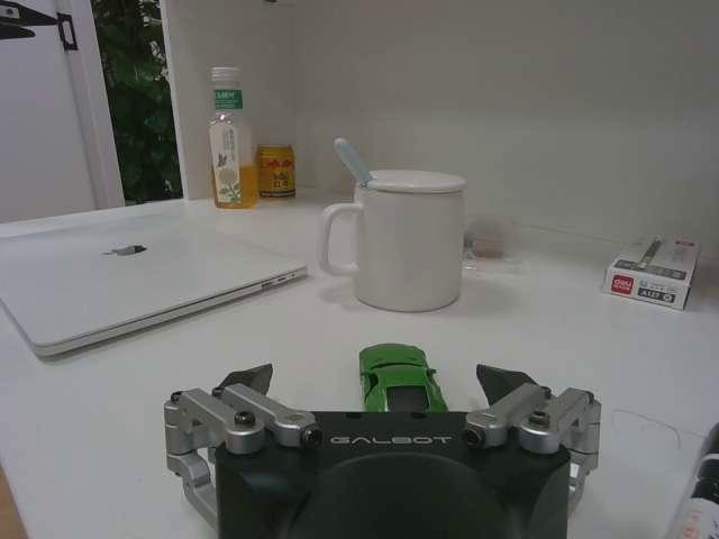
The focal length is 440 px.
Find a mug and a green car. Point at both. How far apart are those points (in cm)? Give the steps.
Mug: pixel (406, 268), depth ≈ 32.4 cm
Green car: pixel (398, 381), depth ≈ 21.0 cm
Offset across the image ≈ 5.7 cm
Depth offset = 32.4 - 21.0 = 11.4 cm
Straight-line distance = √(offset across the image² + depth offset²) = √(5.7² + 11.4²) = 12.7 cm
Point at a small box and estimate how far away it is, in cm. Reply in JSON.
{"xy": [653, 272], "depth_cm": 35.3}
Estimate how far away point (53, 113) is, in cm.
171.3
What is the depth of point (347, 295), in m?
0.363
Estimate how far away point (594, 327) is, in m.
0.312
